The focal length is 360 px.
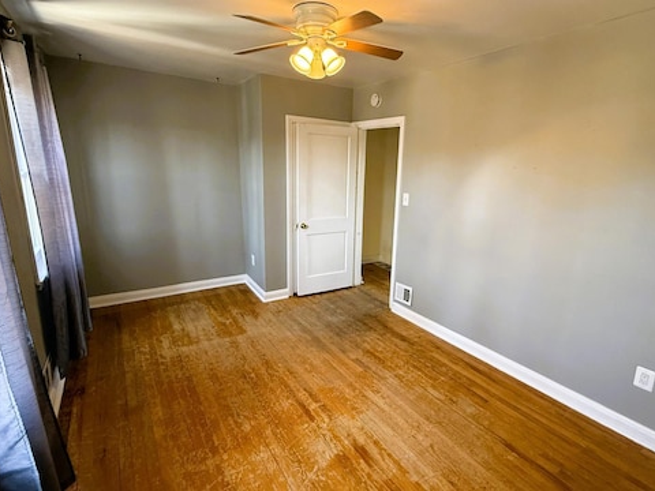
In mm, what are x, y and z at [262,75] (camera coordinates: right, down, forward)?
(-623, -1684, 3647)

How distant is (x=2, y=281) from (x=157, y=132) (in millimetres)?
3006

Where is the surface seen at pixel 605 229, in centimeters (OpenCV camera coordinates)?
(171, -10, 210)

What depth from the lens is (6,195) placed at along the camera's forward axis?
1946 millimetres

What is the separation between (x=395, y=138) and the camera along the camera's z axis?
18.5 feet

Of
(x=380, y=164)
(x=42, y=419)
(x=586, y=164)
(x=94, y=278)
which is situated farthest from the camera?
(x=380, y=164)

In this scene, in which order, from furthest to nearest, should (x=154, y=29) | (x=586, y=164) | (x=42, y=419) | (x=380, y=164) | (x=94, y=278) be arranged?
(x=380, y=164)
(x=94, y=278)
(x=154, y=29)
(x=586, y=164)
(x=42, y=419)

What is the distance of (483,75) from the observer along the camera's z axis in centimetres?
269

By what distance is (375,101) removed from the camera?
3.79 meters

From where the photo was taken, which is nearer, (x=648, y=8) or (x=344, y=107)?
(x=648, y=8)

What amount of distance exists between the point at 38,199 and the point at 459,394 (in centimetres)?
311

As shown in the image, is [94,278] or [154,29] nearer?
[154,29]

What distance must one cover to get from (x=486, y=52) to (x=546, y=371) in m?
2.40

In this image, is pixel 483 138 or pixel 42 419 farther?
pixel 483 138

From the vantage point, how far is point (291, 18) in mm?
2215

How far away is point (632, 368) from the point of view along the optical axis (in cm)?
203

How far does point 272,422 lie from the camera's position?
2284 mm

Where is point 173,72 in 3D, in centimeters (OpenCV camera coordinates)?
(-155, -176, 383)

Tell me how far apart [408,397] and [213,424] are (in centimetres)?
128

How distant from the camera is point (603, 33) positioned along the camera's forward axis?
6.54ft

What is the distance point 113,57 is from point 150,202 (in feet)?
4.56

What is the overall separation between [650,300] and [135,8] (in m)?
3.44

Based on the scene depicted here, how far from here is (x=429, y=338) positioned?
10.9 ft
